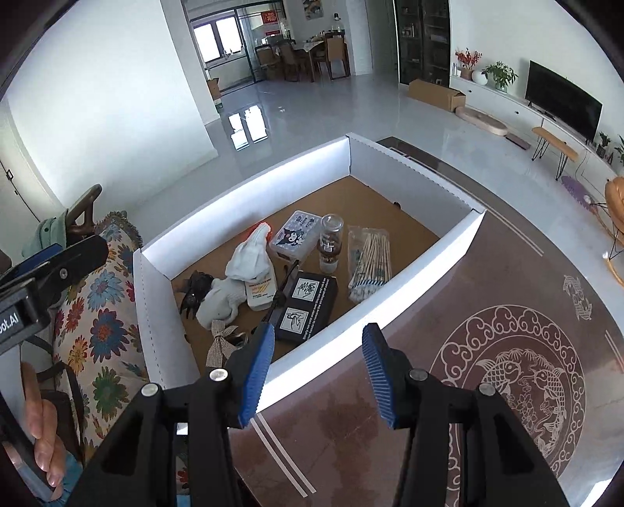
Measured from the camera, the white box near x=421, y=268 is 24 centimeters away.
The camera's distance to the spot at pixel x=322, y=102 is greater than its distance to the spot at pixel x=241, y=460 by 215 centimeters.
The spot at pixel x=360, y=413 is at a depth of 25 centimeters.
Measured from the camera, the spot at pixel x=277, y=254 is 40 centimeters away.
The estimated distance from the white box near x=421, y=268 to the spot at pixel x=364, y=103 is 268 centimeters.
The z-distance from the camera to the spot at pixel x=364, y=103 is 220 centimeters.
